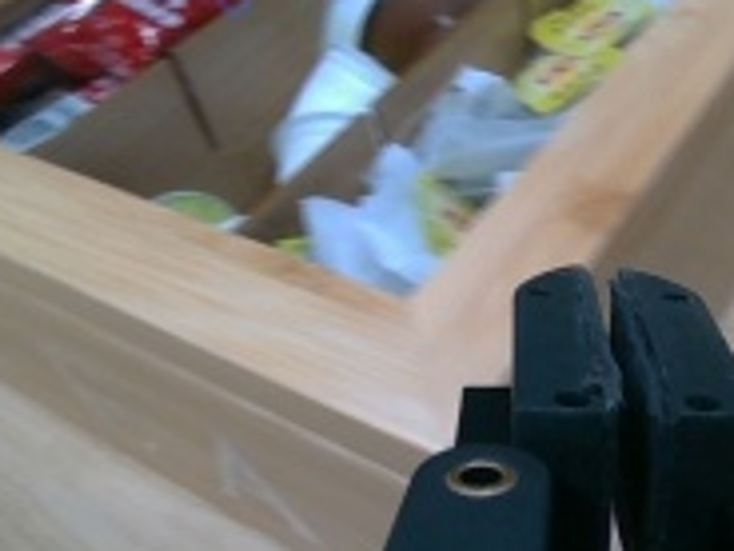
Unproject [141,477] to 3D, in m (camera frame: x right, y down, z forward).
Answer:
(-0.060, 0.055, 0.249)

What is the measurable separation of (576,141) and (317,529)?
98 millimetres

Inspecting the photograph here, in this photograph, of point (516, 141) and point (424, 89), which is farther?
point (424, 89)

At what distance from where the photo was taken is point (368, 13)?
0.270 metres

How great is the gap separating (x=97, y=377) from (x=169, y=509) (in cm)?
4.9

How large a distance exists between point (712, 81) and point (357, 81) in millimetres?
114

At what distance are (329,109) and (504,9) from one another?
5.7 centimetres

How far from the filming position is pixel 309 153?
0.229 metres

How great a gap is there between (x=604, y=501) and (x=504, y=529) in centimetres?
1.6

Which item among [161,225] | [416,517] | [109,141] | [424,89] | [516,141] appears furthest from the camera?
[109,141]

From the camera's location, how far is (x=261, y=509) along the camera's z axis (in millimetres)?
208

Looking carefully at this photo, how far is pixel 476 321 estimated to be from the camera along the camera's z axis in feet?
0.458

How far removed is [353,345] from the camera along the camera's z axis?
142 millimetres

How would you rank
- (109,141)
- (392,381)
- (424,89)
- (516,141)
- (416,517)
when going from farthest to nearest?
(109,141) → (424,89) → (516,141) → (392,381) → (416,517)

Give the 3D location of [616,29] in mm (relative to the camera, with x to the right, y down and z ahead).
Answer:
(70, -69, 237)

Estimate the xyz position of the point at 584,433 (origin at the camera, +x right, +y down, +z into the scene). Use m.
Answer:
(0.020, 0.014, 0.075)

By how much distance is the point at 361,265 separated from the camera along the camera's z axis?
175mm

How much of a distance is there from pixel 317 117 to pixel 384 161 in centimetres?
3.4

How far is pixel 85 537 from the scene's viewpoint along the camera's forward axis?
24.0 centimetres

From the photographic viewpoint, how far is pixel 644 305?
0.094m

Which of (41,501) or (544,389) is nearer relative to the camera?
(544,389)

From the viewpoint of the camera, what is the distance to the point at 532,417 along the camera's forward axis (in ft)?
0.251
